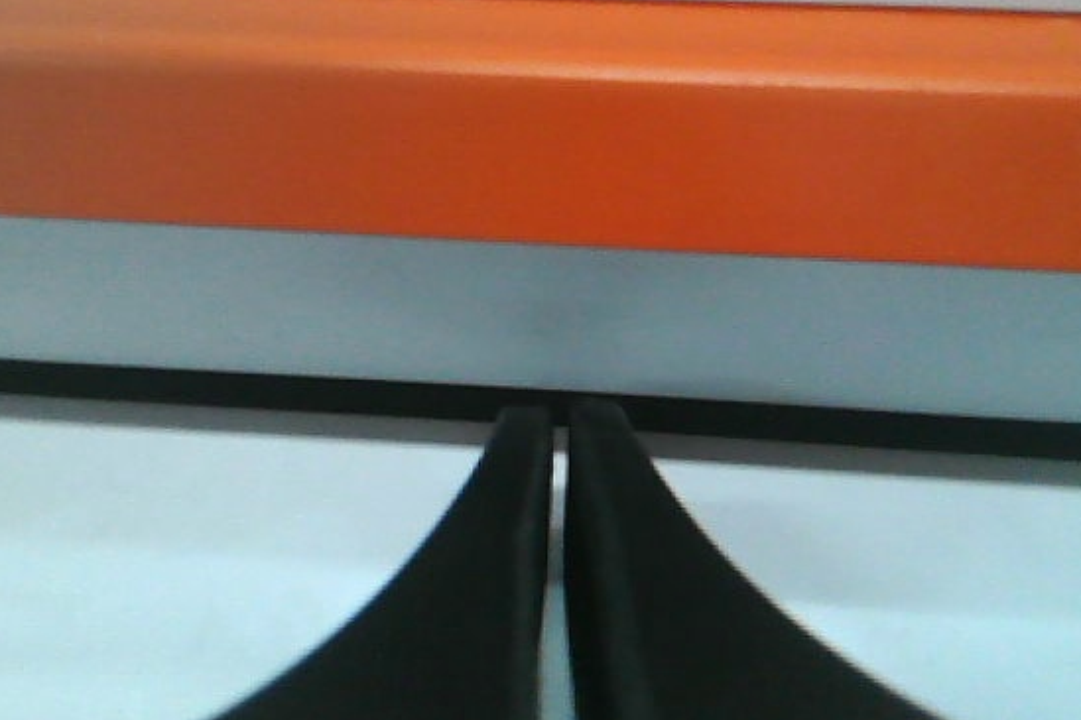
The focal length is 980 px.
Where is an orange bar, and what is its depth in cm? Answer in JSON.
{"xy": [889, 136], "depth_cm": 10.1}
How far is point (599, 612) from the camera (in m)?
0.088
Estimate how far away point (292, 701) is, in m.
0.062
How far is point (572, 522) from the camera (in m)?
0.107
